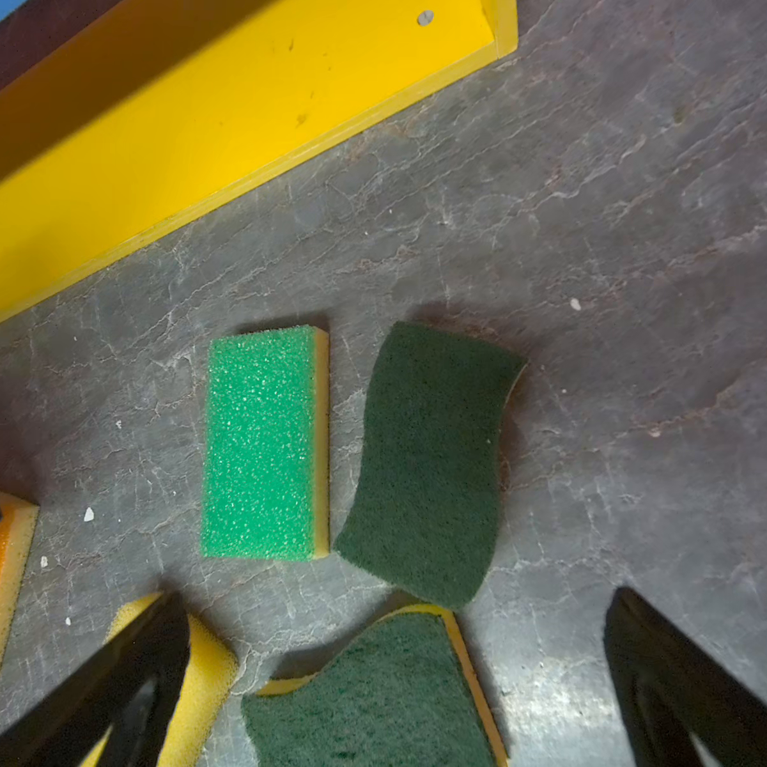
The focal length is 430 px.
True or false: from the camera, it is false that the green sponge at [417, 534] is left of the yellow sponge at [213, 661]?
true
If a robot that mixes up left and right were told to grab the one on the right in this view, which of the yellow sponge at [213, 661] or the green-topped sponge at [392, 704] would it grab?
the yellow sponge
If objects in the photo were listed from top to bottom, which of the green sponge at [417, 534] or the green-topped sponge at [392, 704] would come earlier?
the green sponge
